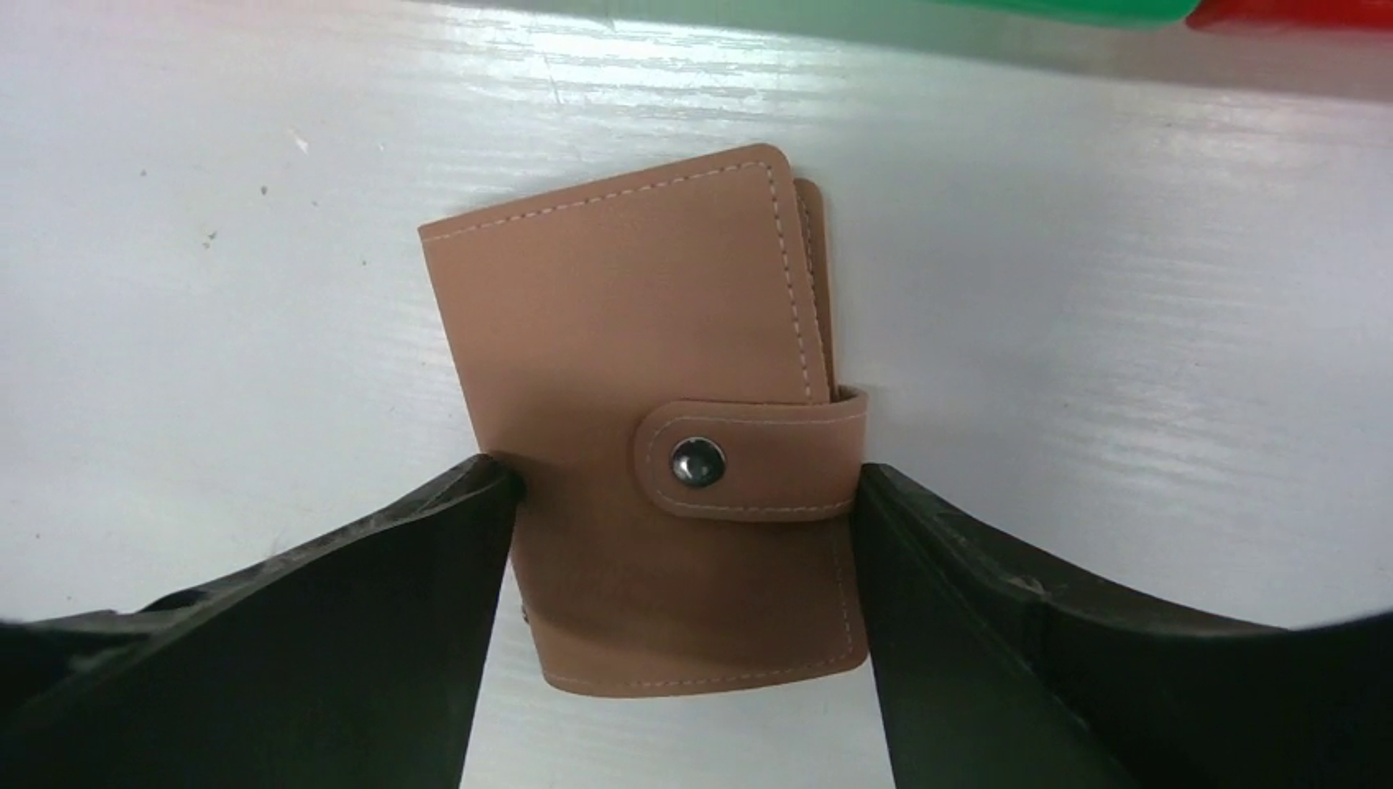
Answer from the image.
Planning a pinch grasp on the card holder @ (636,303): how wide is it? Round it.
Just about 3 inches.
